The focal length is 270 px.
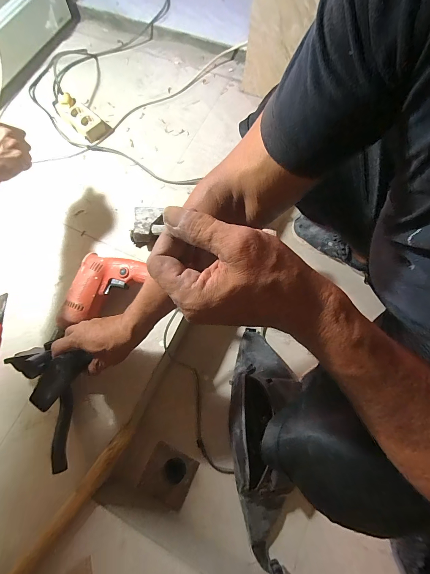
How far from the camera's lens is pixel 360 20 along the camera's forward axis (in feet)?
0.546

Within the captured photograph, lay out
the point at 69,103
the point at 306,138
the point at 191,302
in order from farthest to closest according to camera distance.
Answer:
the point at 69,103, the point at 306,138, the point at 191,302

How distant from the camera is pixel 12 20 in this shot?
2.118 ft

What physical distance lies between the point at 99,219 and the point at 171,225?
50.0 cm

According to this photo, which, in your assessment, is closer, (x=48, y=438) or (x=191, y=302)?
(x=191, y=302)

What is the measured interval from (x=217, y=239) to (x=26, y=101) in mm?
964

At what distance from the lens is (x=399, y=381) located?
194 mm

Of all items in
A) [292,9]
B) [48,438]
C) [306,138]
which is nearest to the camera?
[306,138]

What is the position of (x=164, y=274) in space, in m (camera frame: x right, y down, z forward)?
(-0.038, -0.010, 0.194)

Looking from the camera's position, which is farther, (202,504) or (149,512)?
(202,504)

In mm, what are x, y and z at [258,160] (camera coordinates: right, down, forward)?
(39, -121, 259)

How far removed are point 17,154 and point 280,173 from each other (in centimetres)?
46.1

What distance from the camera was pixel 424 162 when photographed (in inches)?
8.15

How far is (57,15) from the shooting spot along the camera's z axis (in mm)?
750

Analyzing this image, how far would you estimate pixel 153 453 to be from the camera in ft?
1.933

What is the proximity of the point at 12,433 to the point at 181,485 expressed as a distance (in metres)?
0.356

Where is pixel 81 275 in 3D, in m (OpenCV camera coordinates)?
(-0.266, -0.024, 0.517)

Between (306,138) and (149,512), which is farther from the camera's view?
(149,512)

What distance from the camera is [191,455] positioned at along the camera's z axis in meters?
0.598

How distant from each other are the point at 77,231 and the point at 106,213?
0.080m

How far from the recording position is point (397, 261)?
1.046 ft

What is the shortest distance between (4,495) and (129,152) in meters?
0.763

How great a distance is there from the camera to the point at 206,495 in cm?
59.4
